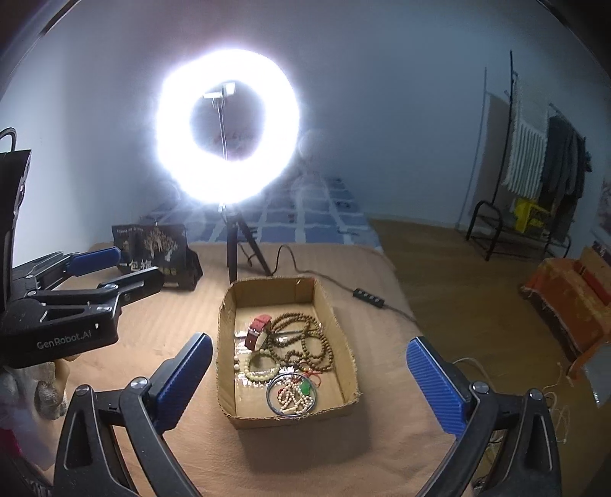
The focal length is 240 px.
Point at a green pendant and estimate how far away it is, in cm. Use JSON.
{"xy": [304, 387], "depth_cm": 30.9}
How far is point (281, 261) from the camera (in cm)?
60.5
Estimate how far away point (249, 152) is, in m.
0.36
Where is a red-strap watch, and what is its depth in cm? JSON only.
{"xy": [260, 331], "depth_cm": 33.7}
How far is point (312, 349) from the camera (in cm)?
37.7
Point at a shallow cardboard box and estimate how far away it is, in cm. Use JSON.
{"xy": [224, 345], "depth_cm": 32.7}
